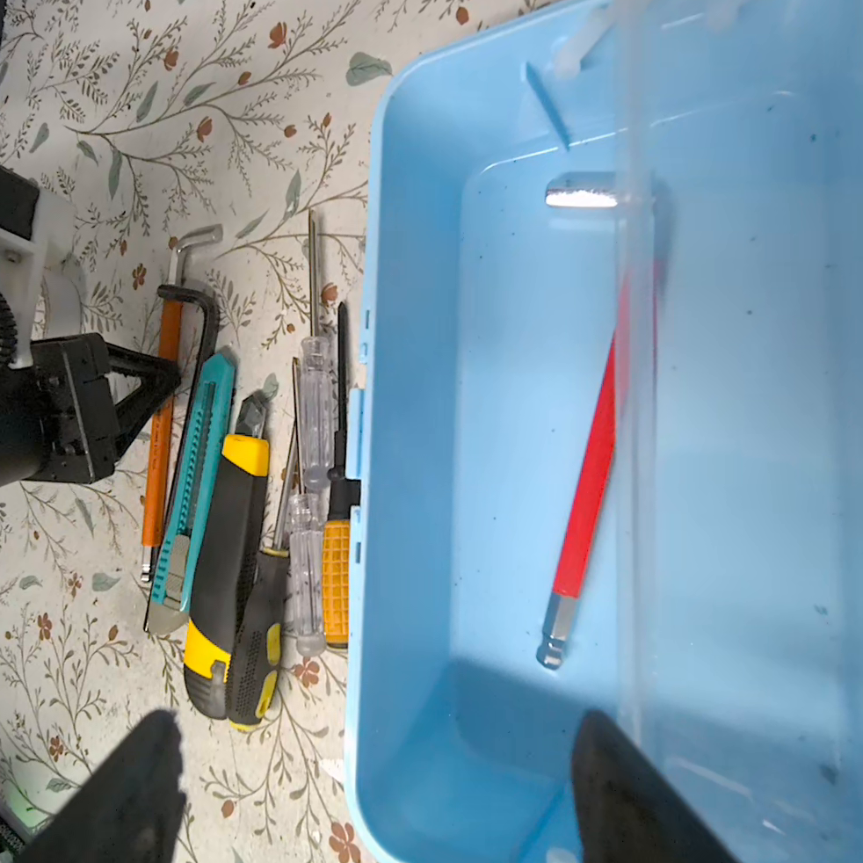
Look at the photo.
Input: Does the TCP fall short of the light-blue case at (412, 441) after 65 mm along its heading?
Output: yes
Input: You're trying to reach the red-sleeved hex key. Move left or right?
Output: Looks like right.
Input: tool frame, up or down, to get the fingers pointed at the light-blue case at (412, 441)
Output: You'd move down.
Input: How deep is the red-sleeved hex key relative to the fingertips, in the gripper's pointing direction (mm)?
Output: That'd be 133 mm.
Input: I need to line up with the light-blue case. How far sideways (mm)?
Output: Looks like 16 mm right.
